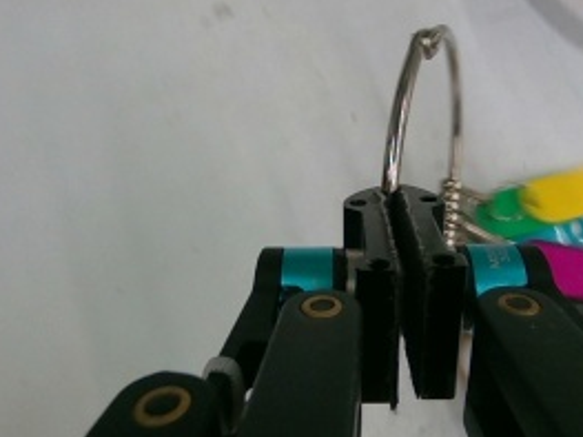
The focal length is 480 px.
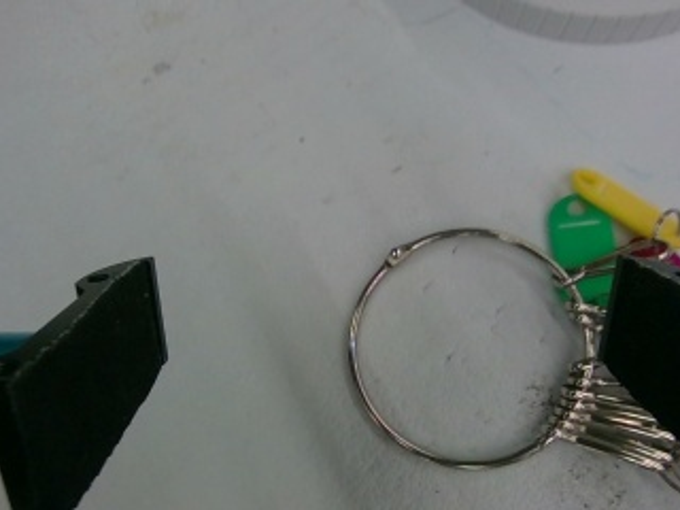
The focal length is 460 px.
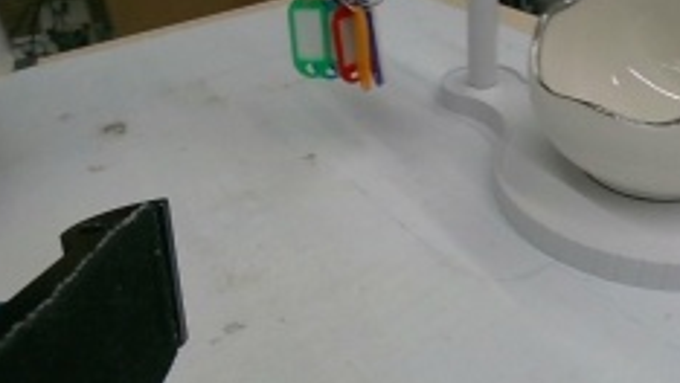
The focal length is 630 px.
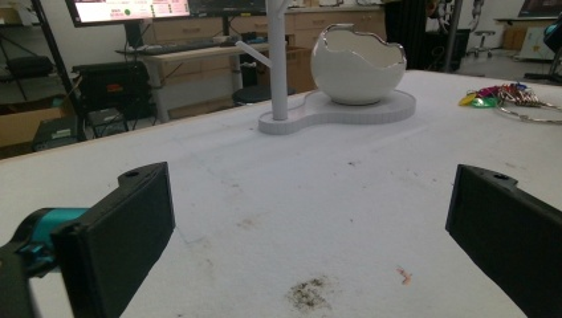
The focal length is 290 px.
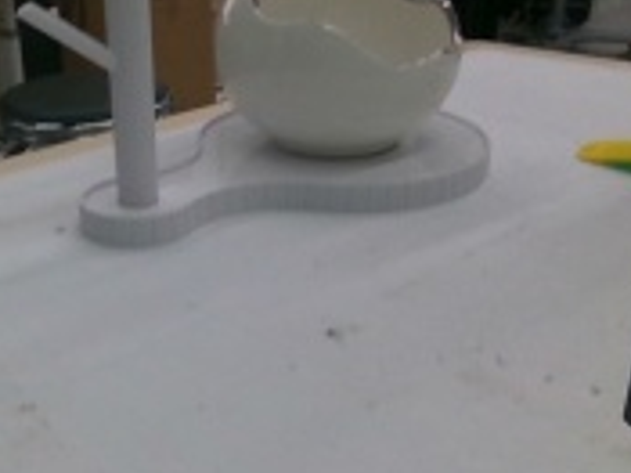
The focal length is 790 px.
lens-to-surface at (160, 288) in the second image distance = 187mm
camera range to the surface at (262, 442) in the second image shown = 165mm
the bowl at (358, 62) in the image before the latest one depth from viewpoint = 369mm
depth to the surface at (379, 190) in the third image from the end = 360mm
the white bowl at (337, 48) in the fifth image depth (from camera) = 392mm
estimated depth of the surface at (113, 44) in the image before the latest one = 2650mm
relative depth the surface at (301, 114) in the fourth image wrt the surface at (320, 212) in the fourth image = 177mm
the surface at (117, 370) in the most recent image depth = 276mm
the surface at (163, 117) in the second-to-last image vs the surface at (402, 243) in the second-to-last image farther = the surface at (163, 117) in the second-to-last image
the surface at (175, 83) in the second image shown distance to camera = 218mm
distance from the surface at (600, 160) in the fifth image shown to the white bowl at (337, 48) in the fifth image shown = 185mm
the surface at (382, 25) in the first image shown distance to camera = 229mm
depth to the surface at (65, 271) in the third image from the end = 74mm
